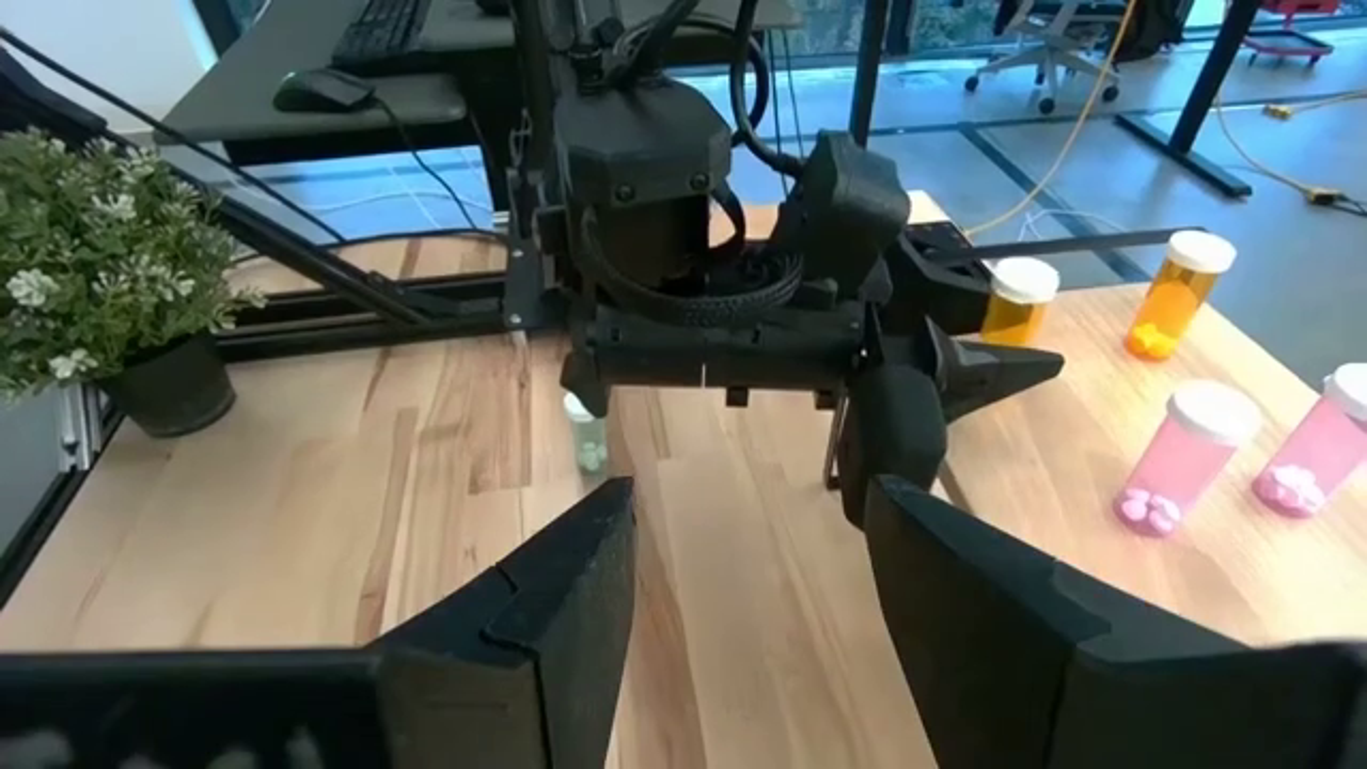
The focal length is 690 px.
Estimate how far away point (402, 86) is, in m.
0.884
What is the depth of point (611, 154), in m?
0.243
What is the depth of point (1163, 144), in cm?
286.6
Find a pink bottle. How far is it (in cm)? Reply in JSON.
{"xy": [1212, 419], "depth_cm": 23.5}
